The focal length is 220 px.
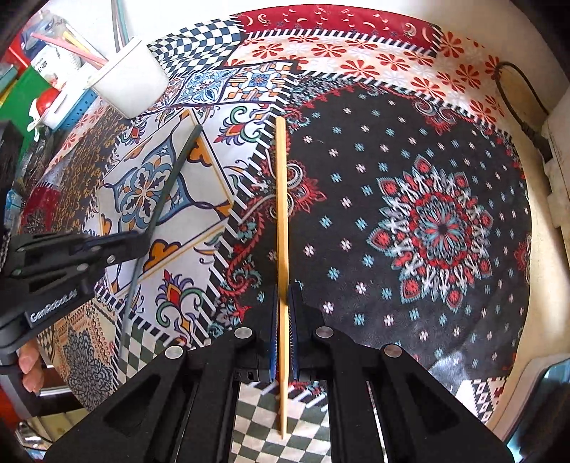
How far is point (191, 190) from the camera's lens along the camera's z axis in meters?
0.161

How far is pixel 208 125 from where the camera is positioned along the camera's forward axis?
0.576 feet

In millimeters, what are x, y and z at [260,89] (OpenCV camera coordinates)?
(-17, -139, 177)

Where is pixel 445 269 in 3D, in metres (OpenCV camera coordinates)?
(0.108, 0.022, 0.111)

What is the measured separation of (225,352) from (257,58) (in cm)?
27.6

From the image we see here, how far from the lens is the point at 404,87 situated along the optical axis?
0.489ft

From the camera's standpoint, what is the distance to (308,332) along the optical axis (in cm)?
7.5

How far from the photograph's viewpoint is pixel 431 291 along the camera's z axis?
0.110 meters

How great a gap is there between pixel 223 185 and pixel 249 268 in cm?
6.4

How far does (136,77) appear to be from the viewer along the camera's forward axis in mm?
165

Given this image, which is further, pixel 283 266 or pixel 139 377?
pixel 283 266

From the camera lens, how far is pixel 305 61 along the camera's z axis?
17.6cm

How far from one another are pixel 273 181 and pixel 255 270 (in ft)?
0.202

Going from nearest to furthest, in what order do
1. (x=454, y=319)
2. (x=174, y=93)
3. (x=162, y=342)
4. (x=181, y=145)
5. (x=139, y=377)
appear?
(x=139, y=377)
(x=454, y=319)
(x=162, y=342)
(x=181, y=145)
(x=174, y=93)

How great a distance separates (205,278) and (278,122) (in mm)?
126

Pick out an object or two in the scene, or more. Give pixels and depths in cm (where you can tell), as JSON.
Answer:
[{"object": "light wooden chopstick", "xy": [281, 199], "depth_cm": 13.4}, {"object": "black cable", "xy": [515, 113]}, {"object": "colourful patchwork cloth", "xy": [428, 220], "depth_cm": 12.1}, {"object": "dark chopstick", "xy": [171, 178], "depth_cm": 16.9}, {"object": "blue basket", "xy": [81, 107]}]

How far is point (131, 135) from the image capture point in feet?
0.661

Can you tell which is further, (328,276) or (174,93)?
(174,93)
